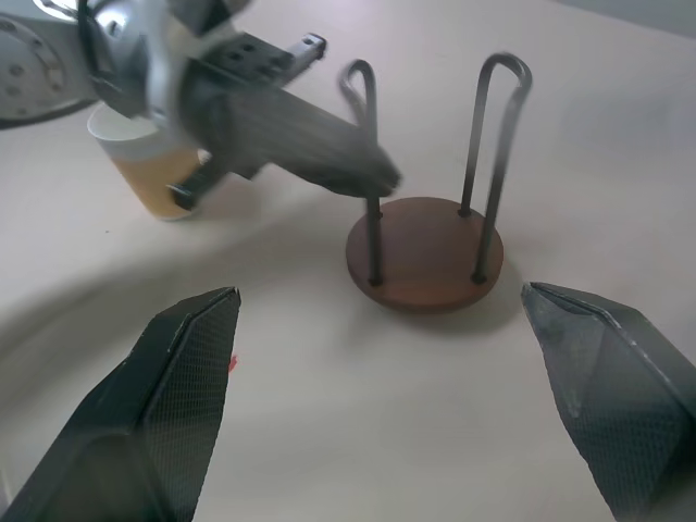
Query: What is the distance between the camera and the paper cups near <152, 169>?
[1] 19.0 cm [2] 11.1 cm [3] 32.4 cm
Result: 3
Query: Find the difference in distance from the camera, point <163, 161> versus point <70, 77>.
[1] 5.9 cm [2] 10.0 cm
Result: 2
Query: Distance of point <585, 362> from the lens?
[1] 7.7 cm [2] 2.4 cm [3] 3.6 cm [4] 5.2 cm
Result: 1
Query: Estimate the true distance between point <585, 362> and the paper cups near <152, 169>.
[1] 32.3 cm [2] 50.3 cm [3] 78.2 cm
Result: 1
Query: Looking at this photo, what's the depth of point <558, 375>?
[1] 8.6 cm [2] 33.7 cm [3] 17.0 cm
Result: 1
